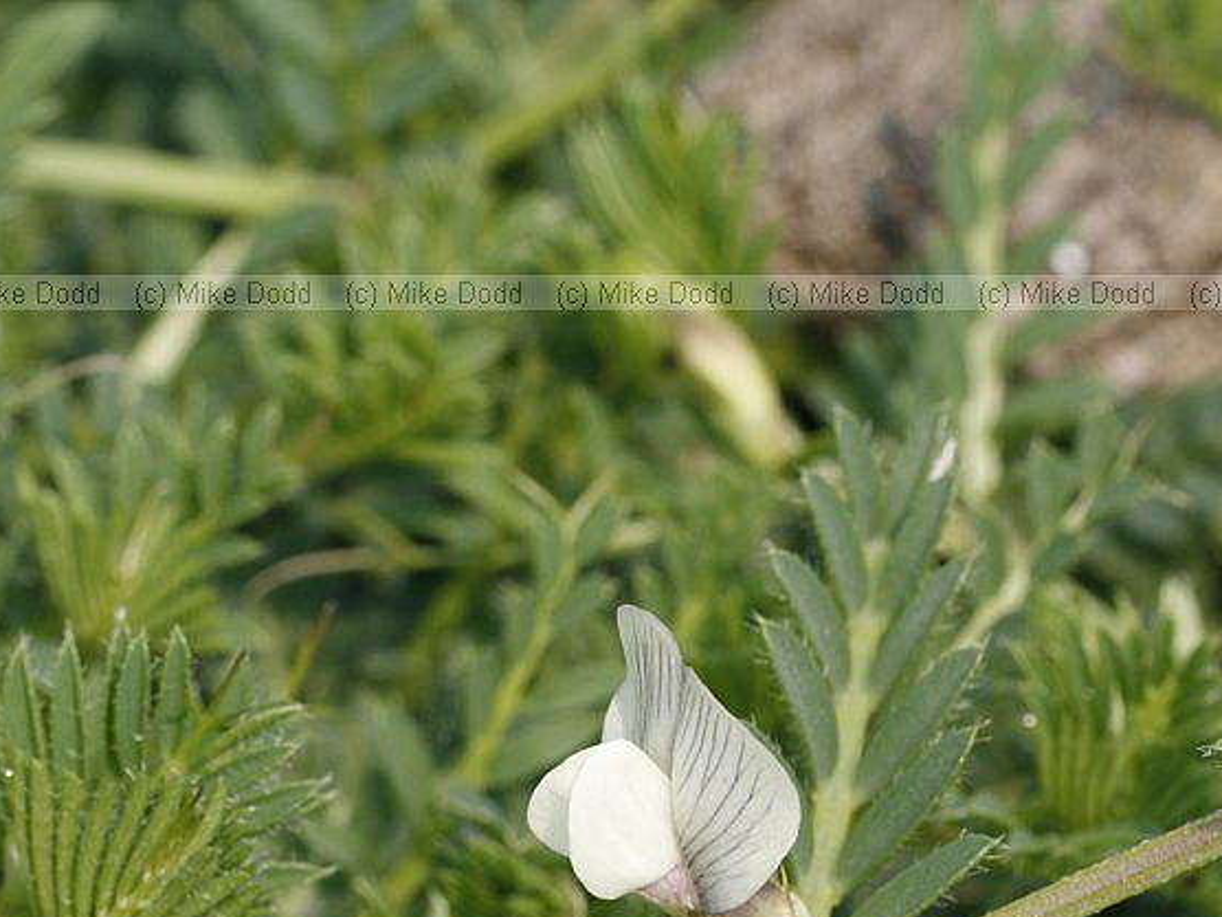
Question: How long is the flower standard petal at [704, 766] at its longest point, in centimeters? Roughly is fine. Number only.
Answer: 2

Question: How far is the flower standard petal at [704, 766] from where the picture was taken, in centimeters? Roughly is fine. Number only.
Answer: 22

